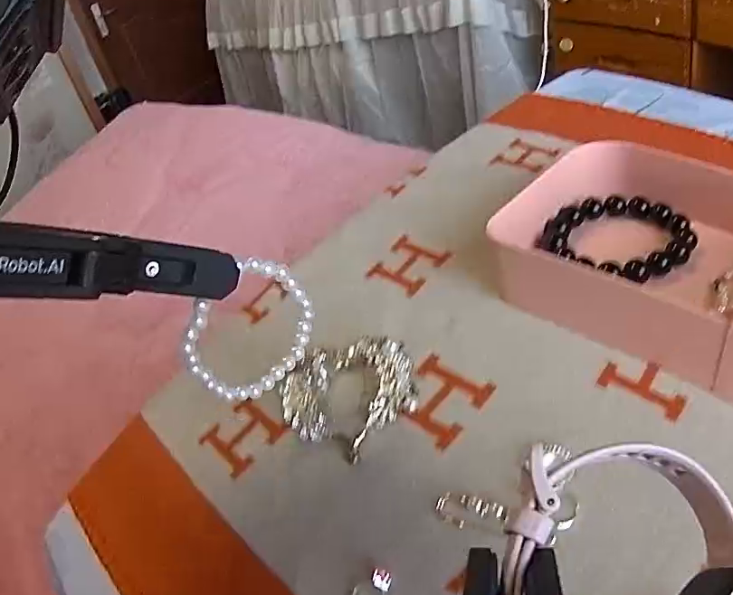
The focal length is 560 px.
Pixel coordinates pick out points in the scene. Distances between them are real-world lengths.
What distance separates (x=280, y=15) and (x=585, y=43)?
1034 mm

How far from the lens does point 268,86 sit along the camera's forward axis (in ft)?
6.542

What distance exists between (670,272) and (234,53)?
7.130ft

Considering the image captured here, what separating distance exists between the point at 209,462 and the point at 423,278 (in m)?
0.171

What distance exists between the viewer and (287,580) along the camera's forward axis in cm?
23.2

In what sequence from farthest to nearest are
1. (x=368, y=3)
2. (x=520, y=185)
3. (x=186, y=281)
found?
(x=368, y=3)
(x=520, y=185)
(x=186, y=281)

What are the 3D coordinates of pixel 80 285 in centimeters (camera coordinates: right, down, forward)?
(-8.5, -0.8, 14.8)

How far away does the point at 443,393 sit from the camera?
27.9 centimetres

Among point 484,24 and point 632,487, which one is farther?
point 484,24

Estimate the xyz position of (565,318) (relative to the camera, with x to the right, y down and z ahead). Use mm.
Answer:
(104, 10, 279)

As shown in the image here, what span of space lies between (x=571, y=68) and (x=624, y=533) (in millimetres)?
1181

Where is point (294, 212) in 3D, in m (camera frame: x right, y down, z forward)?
(-0.100, -0.118, 0.749)

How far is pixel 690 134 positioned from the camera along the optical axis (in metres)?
0.397

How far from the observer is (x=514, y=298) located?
0.990ft

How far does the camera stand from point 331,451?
277 millimetres

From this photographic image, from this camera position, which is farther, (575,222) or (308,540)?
(575,222)

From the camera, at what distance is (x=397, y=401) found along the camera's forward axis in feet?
0.927

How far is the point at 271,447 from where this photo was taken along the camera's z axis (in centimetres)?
29.3

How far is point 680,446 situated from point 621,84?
427mm

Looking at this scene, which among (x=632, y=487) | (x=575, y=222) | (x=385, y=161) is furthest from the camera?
(x=385, y=161)

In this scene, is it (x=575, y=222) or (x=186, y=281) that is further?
(x=575, y=222)

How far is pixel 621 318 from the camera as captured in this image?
246 mm

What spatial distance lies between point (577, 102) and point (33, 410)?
75.6 centimetres
